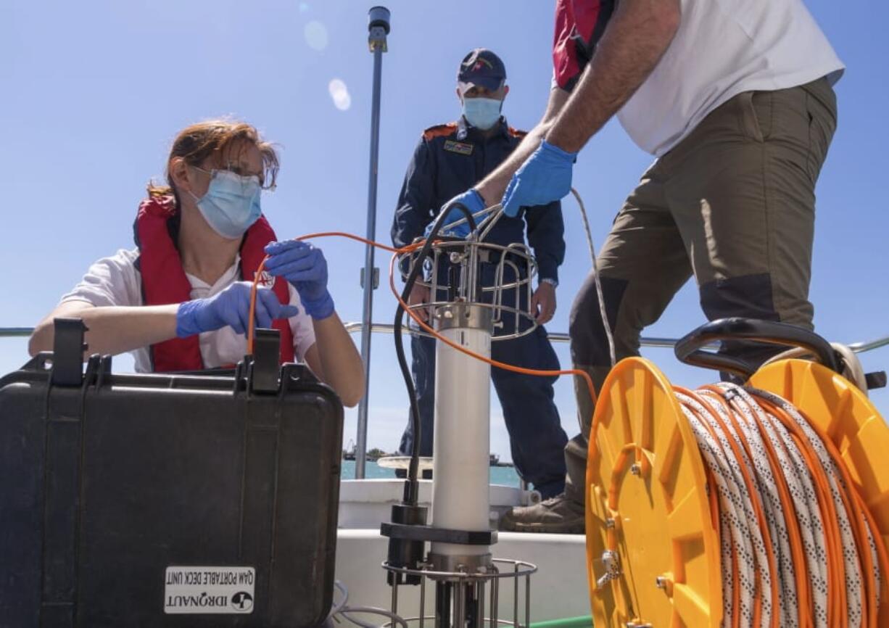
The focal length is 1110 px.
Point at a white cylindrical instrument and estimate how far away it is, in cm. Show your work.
Location: (461, 428)
Opposite edges: (460, 555), (465, 306)
Span in the image = sqrt((465 - 460)^2 + (555 - 306)^2) = 249 px
True span ≈ 41.9 cm
Depth = focal length * true span / span in the image = 1110 * 41.9 / 249 = 186.8 cm
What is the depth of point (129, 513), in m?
1.593
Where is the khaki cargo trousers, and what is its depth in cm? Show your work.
Location: (711, 235)
Opposite edges: (565, 491), (829, 85)
Span in the image = sqrt((829 - 565)^2 + (491 - 85)^2) = 484 px
True span ≈ 90.1 cm
Depth = focal length * true span / span in the image = 1110 * 90.1 / 484 = 206.6 cm
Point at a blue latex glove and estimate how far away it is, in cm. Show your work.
Location: (230, 310)
Opposite edges: (176, 318), (297, 309)
Span in the image = sqrt((297 - 176)^2 + (318 - 309)^2) = 121 px
True span ≈ 23.4 cm
Depth = focal length * true span / span in the image = 1110 * 23.4 / 121 = 214.7 cm
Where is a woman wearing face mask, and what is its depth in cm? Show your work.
Location: (209, 272)
Opposite edges: (93, 264), (354, 344)
Span in the image = sqrt((354 - 93)^2 + (344 - 264)^2) = 273 px
True span ≈ 60.5 cm
Depth = focal length * true span / span in the image = 1110 * 60.5 / 273 = 246.0 cm
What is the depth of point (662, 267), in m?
2.462
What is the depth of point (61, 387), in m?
1.607
